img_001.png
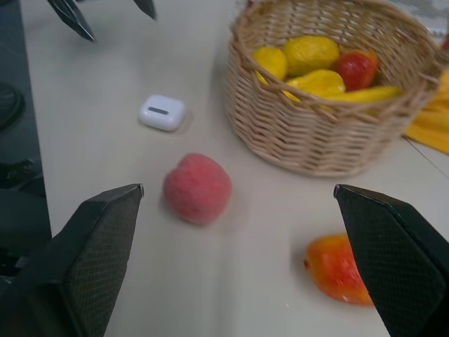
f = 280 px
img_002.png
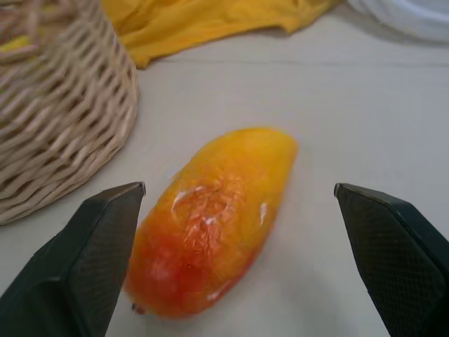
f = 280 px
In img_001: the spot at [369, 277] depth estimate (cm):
7.9
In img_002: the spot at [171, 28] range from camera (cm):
27.0
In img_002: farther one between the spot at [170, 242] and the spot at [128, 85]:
spot at [128, 85]
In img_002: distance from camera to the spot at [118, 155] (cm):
21.4
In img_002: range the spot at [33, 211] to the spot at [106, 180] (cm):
5.0
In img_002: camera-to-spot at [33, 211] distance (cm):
18.5
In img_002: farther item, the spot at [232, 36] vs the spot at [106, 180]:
spot at [232, 36]
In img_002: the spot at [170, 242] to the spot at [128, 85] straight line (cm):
13.8
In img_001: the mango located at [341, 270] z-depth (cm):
19.0
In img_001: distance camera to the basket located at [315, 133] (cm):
23.9
